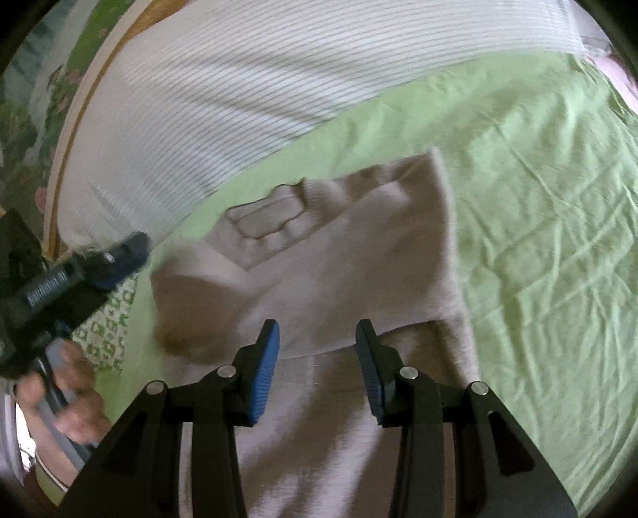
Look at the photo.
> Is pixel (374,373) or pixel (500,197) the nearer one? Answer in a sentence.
Between pixel (374,373) and pixel (500,197), the one more in the foreground is pixel (374,373).
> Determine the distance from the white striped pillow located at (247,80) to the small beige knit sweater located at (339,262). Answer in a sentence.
From the white striped pillow located at (247,80) to the small beige knit sweater located at (339,262) it is 0.285 meters.
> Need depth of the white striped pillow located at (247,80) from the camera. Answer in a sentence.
In this image, the depth of the white striped pillow located at (247,80) is roughly 0.264 meters.
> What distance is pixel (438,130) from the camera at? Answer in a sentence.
Looking through the camera, pixel (438,130) is about 0.251 meters away.
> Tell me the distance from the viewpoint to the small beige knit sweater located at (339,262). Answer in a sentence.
The small beige knit sweater located at (339,262) appears at a camera distance of 0.256 meters.
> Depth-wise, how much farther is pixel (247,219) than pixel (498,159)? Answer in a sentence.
Compared with pixel (498,159), pixel (247,219) is farther from the lens by 0.174 meters.
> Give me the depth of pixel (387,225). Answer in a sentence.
Along the camera's viewing axis, pixel (387,225) is 0.234 meters out.
